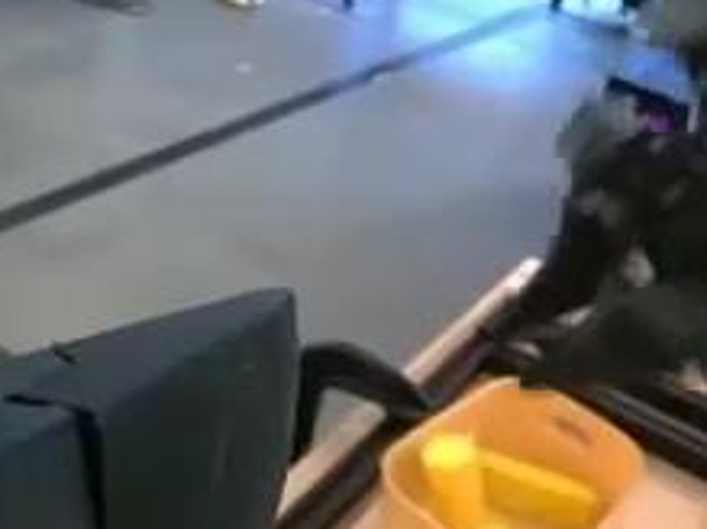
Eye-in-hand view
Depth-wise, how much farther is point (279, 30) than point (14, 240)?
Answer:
157 cm
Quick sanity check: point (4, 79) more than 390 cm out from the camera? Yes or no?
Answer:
no
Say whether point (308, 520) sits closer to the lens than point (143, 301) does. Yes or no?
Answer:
yes
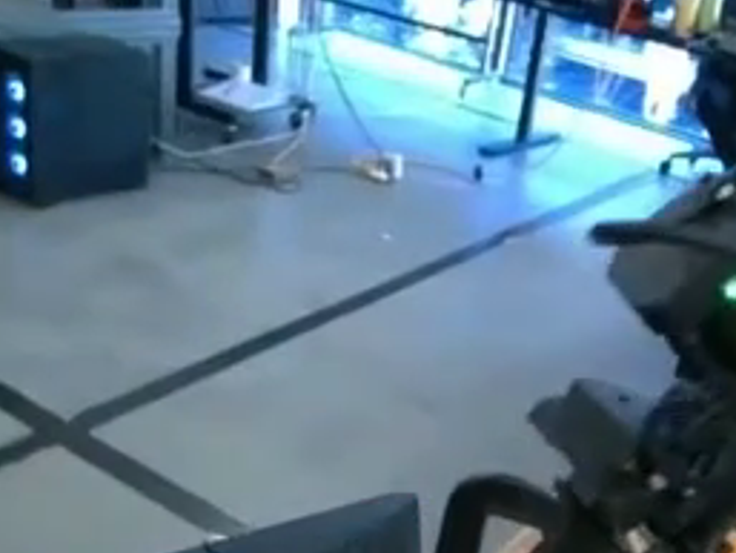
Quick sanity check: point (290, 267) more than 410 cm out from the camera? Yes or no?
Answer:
no
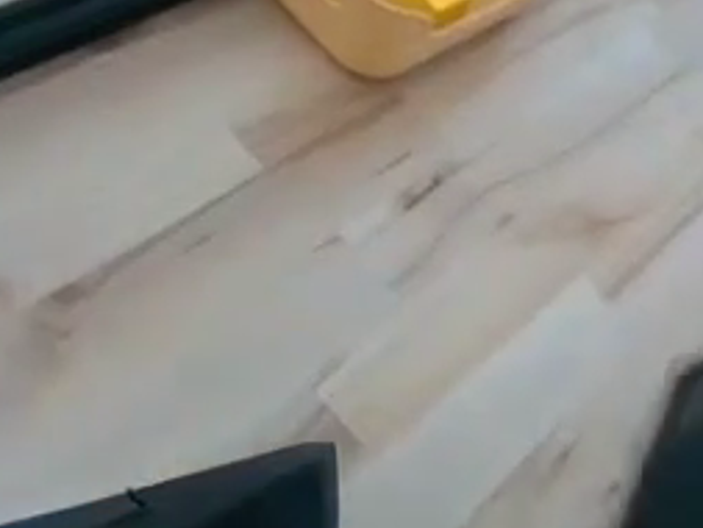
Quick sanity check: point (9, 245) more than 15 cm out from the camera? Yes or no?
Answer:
yes
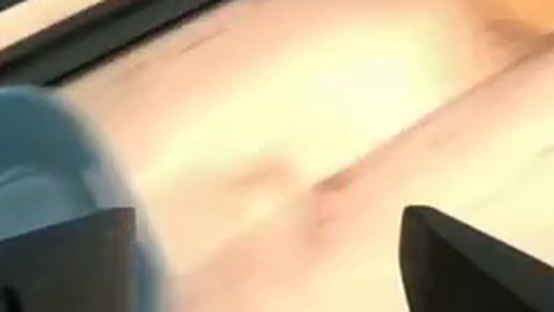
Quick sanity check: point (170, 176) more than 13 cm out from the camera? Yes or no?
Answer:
yes
